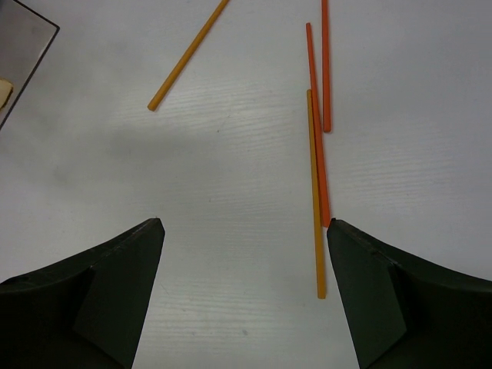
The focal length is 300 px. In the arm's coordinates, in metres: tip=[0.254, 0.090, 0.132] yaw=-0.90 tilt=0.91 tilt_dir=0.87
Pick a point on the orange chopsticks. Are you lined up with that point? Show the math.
Orange chopsticks: at (315, 192)
Going straight down, the gripper lands at: (282, 210)
Gap right in the picture ~ 0.030 m
Gap up in the picture ~ 0.017 m
Picture right, in the arm's axes = (cos(yaw), sin(yaw)) = (cos(-0.90), sin(-0.90)) = (0.622, -0.783)
Picture up, in the arm's axes = (-sin(yaw), cos(yaw)) = (0.783, 0.622)
Move = gap right * picture right + gap up * picture up = 0.030 * (0.622, -0.783) + 0.017 * (0.783, 0.622) = (0.032, -0.013) m
New position = tip + move = (0.254, 0.090) + (0.032, -0.013) = (0.286, 0.077) m
Length of the move = sqrt(0.032**2 + (-0.013)**2) = 0.035 m
Lined up (within 0.02 m)? 0.035 >= 0.02, so no
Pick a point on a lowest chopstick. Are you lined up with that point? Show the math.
Lowest chopstick: at (320, 261)
Going straight down, the gripper lands at: (282, 210)
Gap right in the picture ~ 0.034 m
Gap up in the picture ~ -0.045 m
Picture right, in the arm's axes = (cos(yaw), sin(yaw)) = (cos(-0.90), sin(-0.90)) = (0.622, -0.783)
Picture up, in the arm's axes = (-sin(yaw), cos(yaw)) = (0.783, 0.622)
Move = gap right * picture right + gap up * picture up = 0.034 * (0.622, -0.783) + (-0.045) * (0.783, 0.622) = (-0.014, -0.055) m
New position = tip + move = (0.254, 0.090) + (-0.014, -0.055) = (0.240, 0.035) m
Length of the move = sqrt((-0.014)**2 + (-0.055)**2) = 0.057 m
Lined up (within 0.02 m)? 0.057 >= 0.02, so no
